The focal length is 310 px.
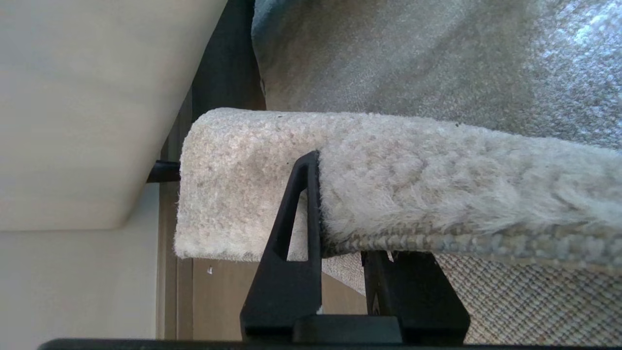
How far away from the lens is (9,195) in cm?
42.9

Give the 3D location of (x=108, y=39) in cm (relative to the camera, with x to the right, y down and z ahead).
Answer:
(-15.2, -10.2, 22.7)

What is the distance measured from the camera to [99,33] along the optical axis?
0.221 meters

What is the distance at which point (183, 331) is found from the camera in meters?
0.699

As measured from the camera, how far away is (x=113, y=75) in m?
0.260

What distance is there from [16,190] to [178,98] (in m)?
0.302

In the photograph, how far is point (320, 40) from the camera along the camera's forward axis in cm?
40.2

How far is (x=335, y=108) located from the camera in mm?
358

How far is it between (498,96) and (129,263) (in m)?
0.765

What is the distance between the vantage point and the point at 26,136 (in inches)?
12.29

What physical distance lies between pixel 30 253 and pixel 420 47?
0.796 m

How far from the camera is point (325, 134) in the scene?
5.31 inches

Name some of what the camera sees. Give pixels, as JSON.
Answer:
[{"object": "woven underside", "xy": [534, 302]}]

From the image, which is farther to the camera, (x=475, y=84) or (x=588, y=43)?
(x=475, y=84)

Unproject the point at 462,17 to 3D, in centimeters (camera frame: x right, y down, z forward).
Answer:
(11.8, -12.6, 24.3)

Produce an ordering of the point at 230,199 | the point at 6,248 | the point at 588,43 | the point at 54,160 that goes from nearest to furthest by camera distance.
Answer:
the point at 230,199, the point at 588,43, the point at 54,160, the point at 6,248

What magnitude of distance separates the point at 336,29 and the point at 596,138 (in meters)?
0.289

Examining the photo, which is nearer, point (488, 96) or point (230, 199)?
point (230, 199)
